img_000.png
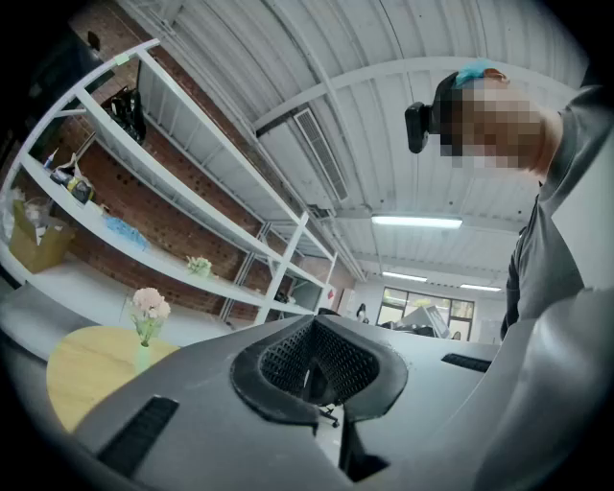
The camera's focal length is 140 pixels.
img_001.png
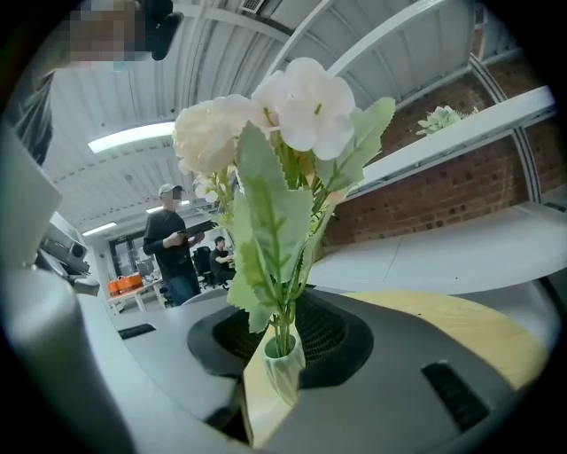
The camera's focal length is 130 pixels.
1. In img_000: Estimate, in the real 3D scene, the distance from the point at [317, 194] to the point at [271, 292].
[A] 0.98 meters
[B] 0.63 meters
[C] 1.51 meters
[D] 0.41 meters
C
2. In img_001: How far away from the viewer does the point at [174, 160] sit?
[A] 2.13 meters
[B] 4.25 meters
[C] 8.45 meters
A
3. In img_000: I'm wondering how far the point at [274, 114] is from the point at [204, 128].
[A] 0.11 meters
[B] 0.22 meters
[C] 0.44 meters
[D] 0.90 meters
D
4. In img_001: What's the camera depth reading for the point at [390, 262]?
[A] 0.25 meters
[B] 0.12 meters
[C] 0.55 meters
C
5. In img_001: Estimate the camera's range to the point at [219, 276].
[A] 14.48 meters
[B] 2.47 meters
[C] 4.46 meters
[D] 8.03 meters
B
